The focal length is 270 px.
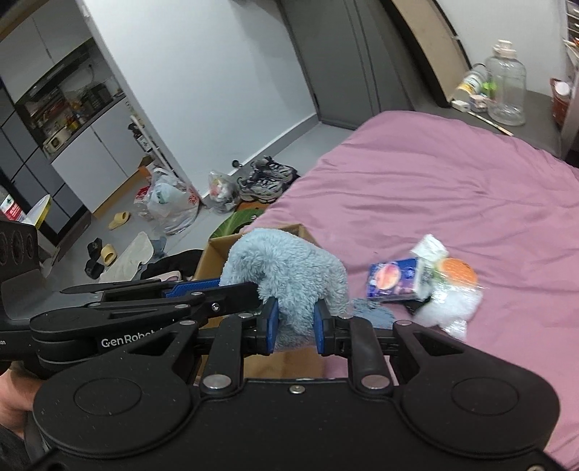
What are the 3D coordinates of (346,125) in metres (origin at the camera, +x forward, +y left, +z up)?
(1.522, -0.298, 0.698)

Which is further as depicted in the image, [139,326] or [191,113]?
[191,113]

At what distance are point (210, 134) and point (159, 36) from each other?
1.956 ft

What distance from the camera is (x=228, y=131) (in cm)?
131.9

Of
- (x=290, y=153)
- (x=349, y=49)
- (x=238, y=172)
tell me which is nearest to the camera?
(x=349, y=49)

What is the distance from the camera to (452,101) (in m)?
0.619

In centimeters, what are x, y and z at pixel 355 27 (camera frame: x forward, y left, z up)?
(94.3, -27.0, 98.3)

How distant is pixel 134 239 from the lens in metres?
1.487

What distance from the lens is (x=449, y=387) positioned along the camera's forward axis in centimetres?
4.8

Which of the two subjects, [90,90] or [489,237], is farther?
[90,90]

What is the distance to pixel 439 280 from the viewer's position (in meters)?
0.286

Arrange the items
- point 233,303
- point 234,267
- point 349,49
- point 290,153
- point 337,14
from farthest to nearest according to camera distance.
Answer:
1. point 290,153
2. point 349,49
3. point 337,14
4. point 234,267
5. point 233,303

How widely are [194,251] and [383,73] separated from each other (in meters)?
1.227

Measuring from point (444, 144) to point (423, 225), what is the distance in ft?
0.723

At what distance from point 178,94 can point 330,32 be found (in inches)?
31.81

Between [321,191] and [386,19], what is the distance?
0.542m

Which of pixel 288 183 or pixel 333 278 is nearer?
pixel 333 278

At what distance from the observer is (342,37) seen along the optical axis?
1.040 meters

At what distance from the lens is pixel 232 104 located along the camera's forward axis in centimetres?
126.1

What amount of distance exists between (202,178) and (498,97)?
133.7 cm

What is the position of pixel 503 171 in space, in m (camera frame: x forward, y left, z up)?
(0.381, -0.382, 0.128)

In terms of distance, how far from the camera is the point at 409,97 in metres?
0.627

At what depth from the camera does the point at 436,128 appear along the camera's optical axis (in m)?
0.502
